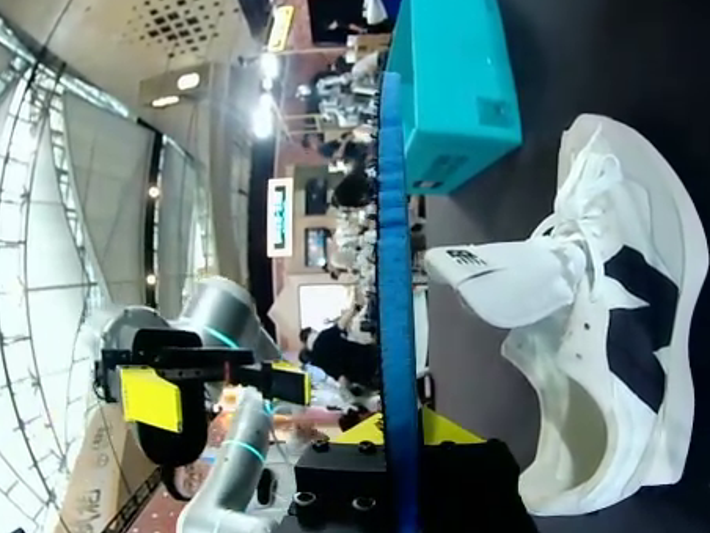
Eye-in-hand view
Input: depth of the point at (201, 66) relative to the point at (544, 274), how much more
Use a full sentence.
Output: The point at (201, 66) is farther from the camera than the point at (544, 274) by 483.4 centimetres.
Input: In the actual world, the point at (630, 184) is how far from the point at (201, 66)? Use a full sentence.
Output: Going straight from the point at (630, 184) to the point at (201, 66) covers 690.3 centimetres.
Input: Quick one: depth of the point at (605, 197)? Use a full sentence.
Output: From where the picture was taken, the point at (605, 197) is about 15.2 centimetres away.
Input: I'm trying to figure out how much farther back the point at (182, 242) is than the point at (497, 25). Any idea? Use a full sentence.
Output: With the point at (497, 25) set to zero depth, the point at (182, 242) sits at 560.4 centimetres.
